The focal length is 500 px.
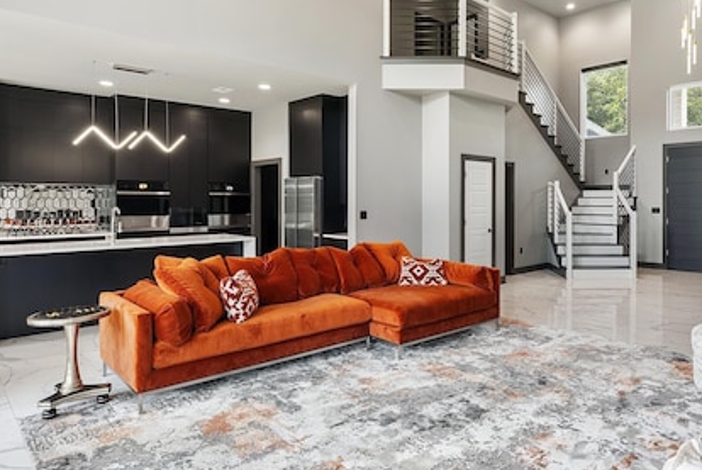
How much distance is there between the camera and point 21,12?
4397mm

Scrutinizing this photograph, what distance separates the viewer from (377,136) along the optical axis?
6.81 m

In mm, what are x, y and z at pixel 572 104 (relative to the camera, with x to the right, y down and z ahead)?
(4950, -2919, 10458)

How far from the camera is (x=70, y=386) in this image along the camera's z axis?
12.2 ft

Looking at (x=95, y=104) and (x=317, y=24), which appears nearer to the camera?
(x=317, y=24)

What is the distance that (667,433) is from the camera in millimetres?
2753

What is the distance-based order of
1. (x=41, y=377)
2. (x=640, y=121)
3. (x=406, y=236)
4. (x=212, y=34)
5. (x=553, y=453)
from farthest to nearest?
(x=640, y=121) → (x=406, y=236) → (x=212, y=34) → (x=41, y=377) → (x=553, y=453)

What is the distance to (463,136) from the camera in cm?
722

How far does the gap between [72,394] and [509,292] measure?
537 cm

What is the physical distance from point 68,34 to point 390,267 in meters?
3.78

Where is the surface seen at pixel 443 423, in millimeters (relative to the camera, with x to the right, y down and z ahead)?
(580, 1142, 3088)

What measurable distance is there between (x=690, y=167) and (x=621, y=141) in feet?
5.76

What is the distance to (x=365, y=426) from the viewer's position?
3.11m

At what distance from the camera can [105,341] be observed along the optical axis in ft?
13.6

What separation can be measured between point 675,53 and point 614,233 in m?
3.46

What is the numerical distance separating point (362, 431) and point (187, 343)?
4.64ft

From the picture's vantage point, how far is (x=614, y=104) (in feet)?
32.3

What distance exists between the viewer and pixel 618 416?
3.01 meters

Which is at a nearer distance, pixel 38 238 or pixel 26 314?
pixel 26 314

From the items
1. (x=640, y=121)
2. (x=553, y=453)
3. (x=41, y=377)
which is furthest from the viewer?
(x=640, y=121)

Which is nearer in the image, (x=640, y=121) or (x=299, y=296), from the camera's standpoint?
(x=299, y=296)

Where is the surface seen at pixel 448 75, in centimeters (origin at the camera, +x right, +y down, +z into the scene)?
(137, -222, 672)

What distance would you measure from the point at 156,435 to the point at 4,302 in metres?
3.12
